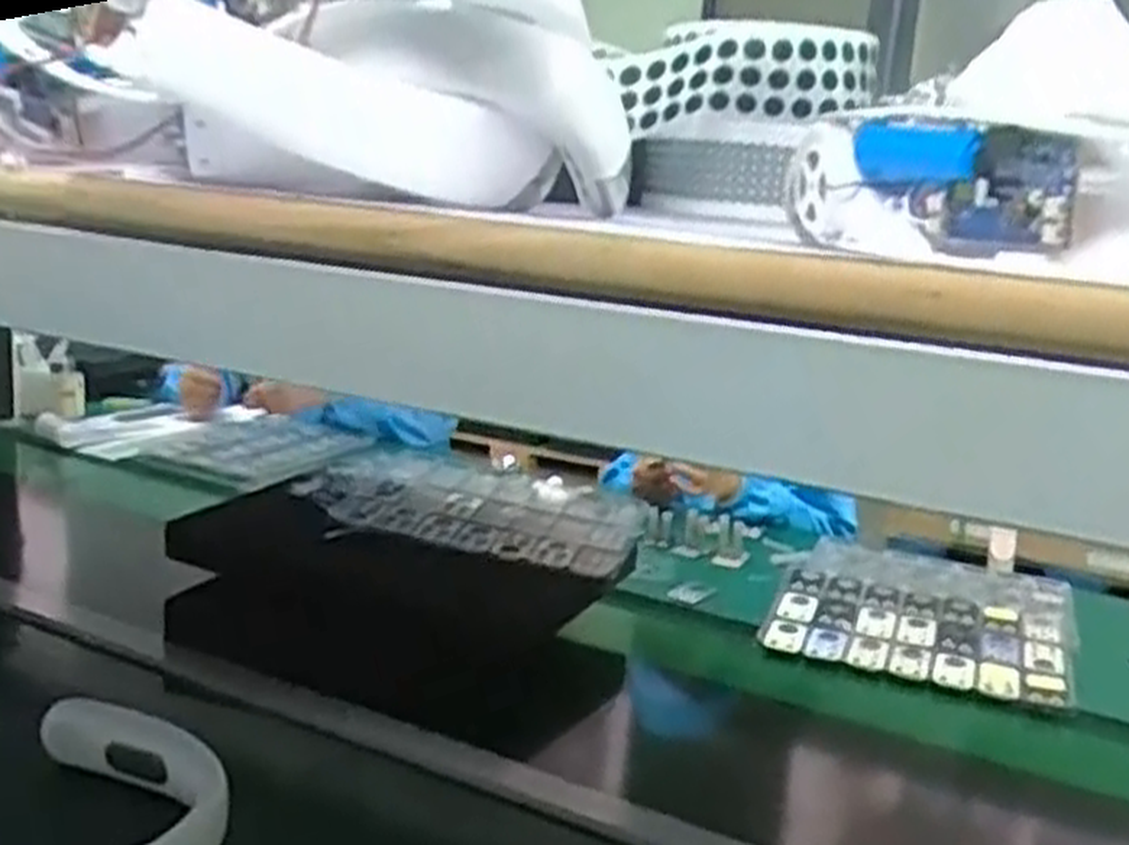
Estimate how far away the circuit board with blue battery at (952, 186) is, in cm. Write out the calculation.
Endpoints: (855, 164), (1078, 185)
Actual size ≈ 7.8 cm
Apparent size = √((1078 − 855)² + (185 − 164)²) = 224 px
Focal length ≈ 1100 px
Depth = focal length × actual size ÷ apparent size = 1100 × 7.8 ÷ 224 = 38.3 cm
